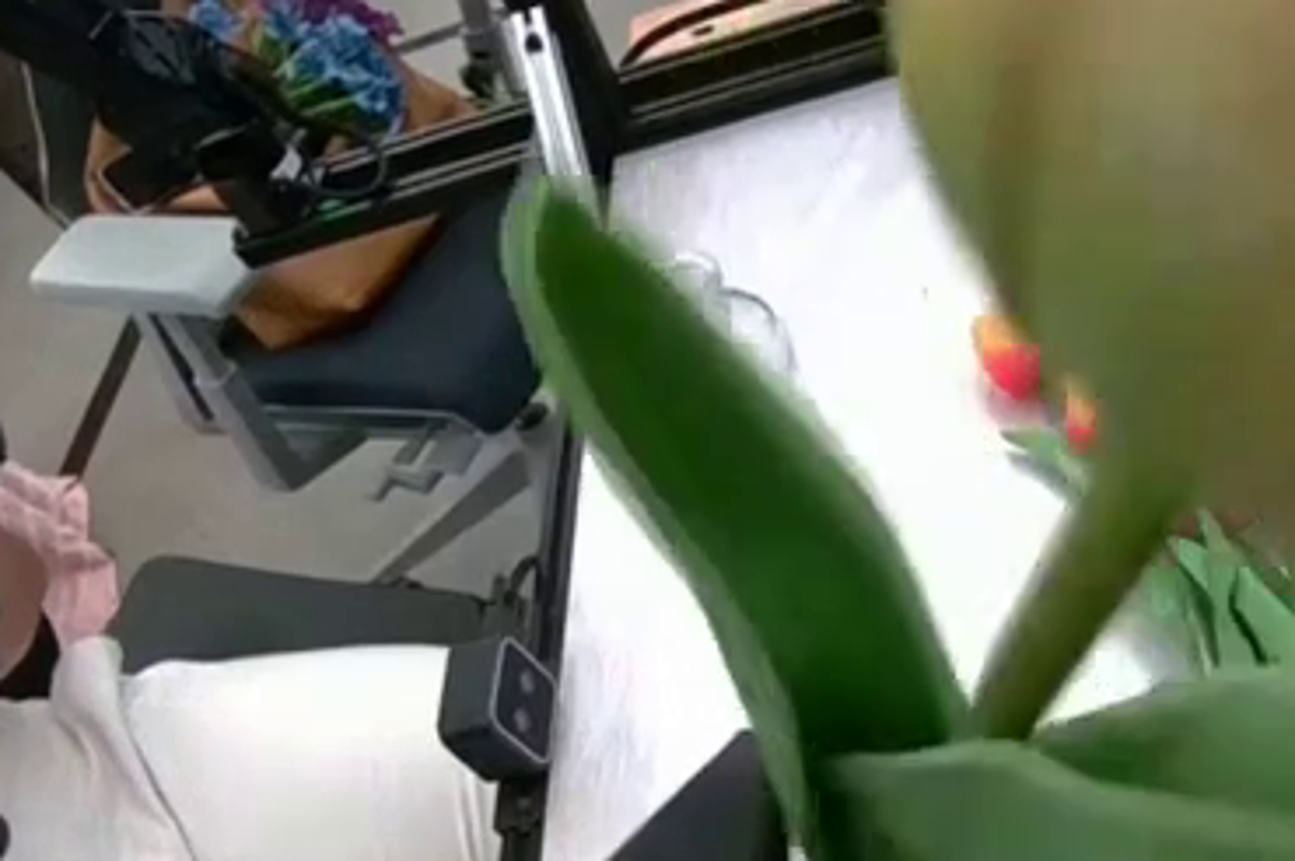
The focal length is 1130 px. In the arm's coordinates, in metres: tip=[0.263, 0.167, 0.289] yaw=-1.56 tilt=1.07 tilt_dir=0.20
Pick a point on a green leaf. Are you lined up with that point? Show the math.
Green leaf: at (771, 530)
Going straight down, the gripper lands at: (884, 779)
Error right in the image: about 0.001 m
Error up in the image: about 0.002 m
Image right, in the arm's axes = (cos(yaw), sin(yaw)) = (cos(-1.56), sin(-1.56)) = (0.011, -1.000)
Image up, in the arm's axes = (-sin(yaw), cos(yaw)) = (1.000, 0.011)
Move = error right * image right + error up * image up = 0.001 * (0.011, -1.000) + 0.002 * (1.000, 0.011) = (0.002, -0.001) m
New position = tip + move = (0.263, 0.167) + (0.002, -0.001) = (0.265, 0.166) m
Distance to move = sqrt(0.002^2 + (-0.001)^2) = 0.002 m
Lined up (within 0.02 m)? 0.002 < 0.02, so yes
